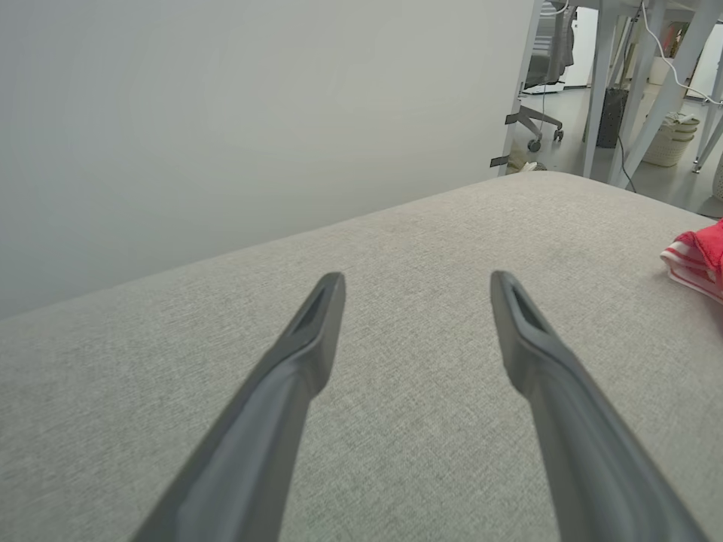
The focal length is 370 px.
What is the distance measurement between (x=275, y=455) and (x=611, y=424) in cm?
5.9

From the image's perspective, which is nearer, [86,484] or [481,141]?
[86,484]

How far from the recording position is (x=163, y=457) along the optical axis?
16.6 cm

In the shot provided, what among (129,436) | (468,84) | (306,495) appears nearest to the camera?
(306,495)

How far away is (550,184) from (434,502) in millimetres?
457

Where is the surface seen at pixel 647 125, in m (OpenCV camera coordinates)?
(0.782, -0.401, 0.901)

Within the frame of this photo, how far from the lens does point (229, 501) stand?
0.06 metres

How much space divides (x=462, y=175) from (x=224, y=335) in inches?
25.49

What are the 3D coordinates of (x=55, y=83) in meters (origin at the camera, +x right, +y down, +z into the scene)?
(-0.304, -0.186, 0.375)

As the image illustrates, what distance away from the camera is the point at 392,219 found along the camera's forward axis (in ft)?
1.25

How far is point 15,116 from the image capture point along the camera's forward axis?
1.225 ft

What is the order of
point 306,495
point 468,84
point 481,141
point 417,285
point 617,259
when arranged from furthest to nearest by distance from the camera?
point 481,141 > point 468,84 > point 617,259 > point 417,285 > point 306,495

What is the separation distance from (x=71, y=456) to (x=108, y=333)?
0.09 m

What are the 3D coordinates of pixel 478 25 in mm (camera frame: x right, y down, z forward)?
(198, -421, 588)

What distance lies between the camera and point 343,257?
1.007 feet

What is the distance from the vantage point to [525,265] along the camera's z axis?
28.8 centimetres

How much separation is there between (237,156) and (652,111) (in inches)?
41.92

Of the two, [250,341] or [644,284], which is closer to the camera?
[250,341]

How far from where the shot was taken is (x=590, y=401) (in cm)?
6.4

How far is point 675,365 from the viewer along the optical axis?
7.94 inches

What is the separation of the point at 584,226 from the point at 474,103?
42.3cm

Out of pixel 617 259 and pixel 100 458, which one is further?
pixel 617 259

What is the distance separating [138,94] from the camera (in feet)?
1.36
